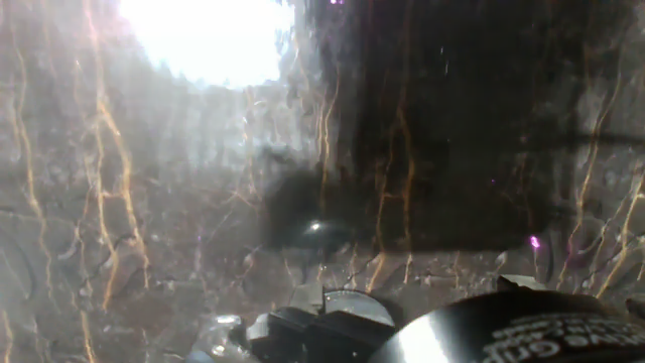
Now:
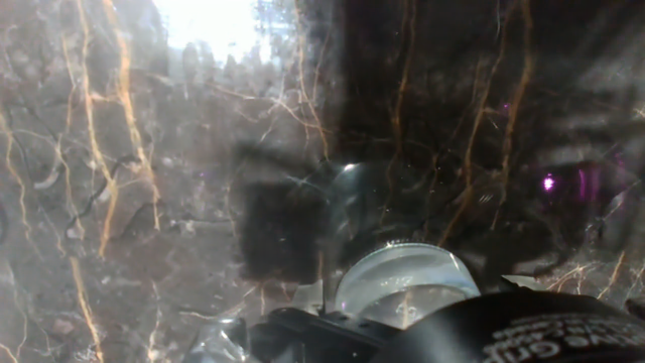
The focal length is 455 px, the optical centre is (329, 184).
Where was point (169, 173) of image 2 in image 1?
[156, 246]
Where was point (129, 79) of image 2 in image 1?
[129, 181]
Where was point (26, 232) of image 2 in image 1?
[49, 292]
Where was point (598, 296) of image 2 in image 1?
hidden
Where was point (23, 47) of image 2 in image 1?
[58, 163]
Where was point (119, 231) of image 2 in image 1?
[118, 290]
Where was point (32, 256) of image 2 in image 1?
[52, 311]
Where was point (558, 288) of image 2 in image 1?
hidden
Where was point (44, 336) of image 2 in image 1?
out of view
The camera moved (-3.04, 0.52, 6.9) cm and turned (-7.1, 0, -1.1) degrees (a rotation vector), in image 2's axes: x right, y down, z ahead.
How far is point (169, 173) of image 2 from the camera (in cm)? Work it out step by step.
In image 1: (156, 246)
Lens distortion: small
Without the rotation = (156, 246) rotated by (7.1, 0, 1.1) degrees = (157, 186)
Shift in y = 186 - 173 = 13 px
Pixels from centre = 186 - 184 = 2 px
Depth = (focal length * move down - pixels from centre * move ahead) / shift = (455 * 0.52 - 2 * 6.9) / 13 = (236.6 - 13.8) / 13 = 222.8 / 13 = 17.1 cm
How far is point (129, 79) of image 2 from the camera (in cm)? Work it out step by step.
In image 1: (129, 181)
Lens distortion: small
Without the rotation = (129, 181) rotated by (7.1, 0, 1.1) degrees = (128, 120)
Shift in y = 120 - 79 = 41 px
Pixels from centre = 120 - 184 = -64 px
Depth = (focal length * move down - pixels from centre * move ahead) / shift = (455 * 0.52 - (-64) * 6.9) / 41 = (236.6 - (-441.6)) / 41 = 678.2 / 41 = 16.5 cm
